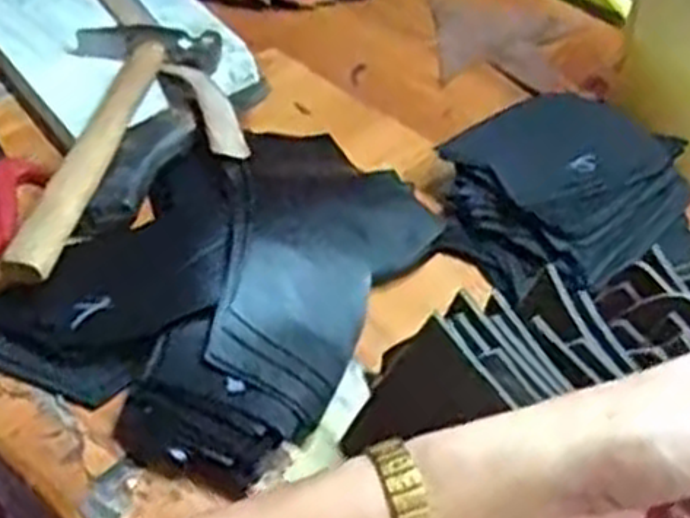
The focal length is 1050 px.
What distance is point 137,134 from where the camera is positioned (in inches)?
25.11

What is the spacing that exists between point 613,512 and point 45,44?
0.517 metres

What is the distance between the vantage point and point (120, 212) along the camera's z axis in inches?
23.56

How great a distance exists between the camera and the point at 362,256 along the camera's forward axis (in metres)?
0.582

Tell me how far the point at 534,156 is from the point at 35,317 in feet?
1.019

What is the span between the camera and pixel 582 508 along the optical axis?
350 mm

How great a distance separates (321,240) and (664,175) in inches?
8.93

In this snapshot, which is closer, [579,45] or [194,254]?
[194,254]

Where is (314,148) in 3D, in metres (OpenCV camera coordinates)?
(-0.020, -0.071, 0.677)

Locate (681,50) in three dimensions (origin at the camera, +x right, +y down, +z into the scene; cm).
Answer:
(20.1, -12.4, 63.4)

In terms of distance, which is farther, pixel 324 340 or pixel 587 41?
pixel 587 41

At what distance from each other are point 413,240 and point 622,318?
146 millimetres

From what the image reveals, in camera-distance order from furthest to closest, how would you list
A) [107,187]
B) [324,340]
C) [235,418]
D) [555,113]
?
1. [555,113]
2. [107,187]
3. [324,340]
4. [235,418]

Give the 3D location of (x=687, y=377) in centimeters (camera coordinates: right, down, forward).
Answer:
(12.0, 4.1, 37.2)

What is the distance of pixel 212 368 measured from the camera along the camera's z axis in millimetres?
505

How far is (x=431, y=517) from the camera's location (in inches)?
13.44

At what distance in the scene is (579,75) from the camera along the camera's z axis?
0.796 meters

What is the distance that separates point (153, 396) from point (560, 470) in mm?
230

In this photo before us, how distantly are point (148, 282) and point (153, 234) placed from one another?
0.153 ft

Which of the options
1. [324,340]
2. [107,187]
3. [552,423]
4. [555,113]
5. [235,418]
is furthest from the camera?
[555,113]

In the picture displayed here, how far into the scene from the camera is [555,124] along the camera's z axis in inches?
26.31

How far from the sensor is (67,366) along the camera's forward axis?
0.524m

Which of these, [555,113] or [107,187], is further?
[555,113]
